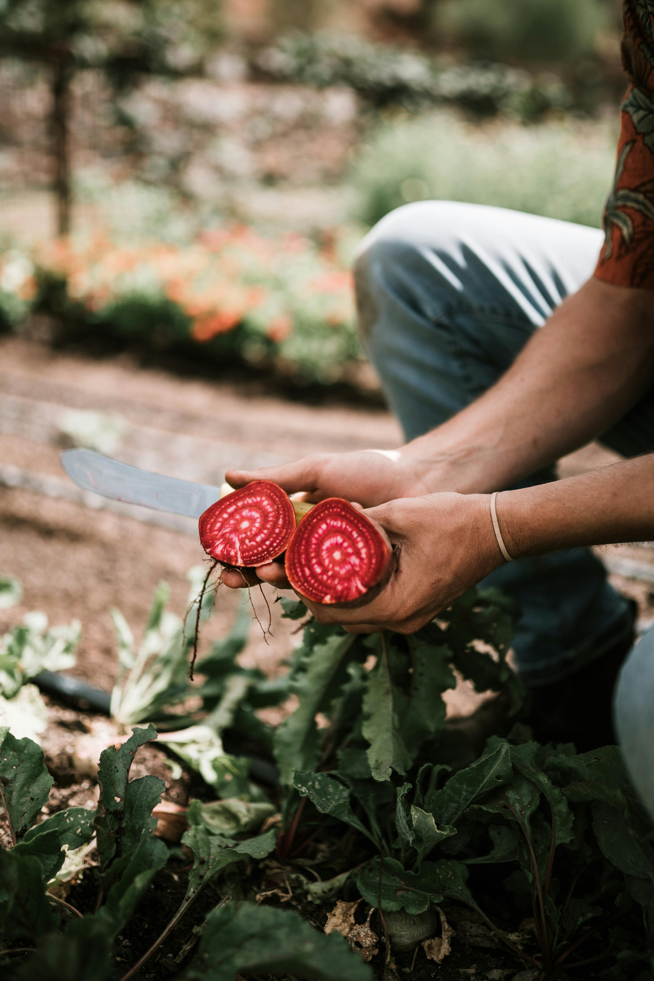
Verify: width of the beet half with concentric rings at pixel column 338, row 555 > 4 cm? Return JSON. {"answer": true}
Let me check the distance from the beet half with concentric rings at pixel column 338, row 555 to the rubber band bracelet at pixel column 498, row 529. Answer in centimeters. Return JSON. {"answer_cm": 11.5}
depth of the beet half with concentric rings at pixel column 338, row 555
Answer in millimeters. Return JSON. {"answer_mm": 632}
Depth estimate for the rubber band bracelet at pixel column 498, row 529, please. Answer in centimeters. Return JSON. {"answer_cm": 62.6}
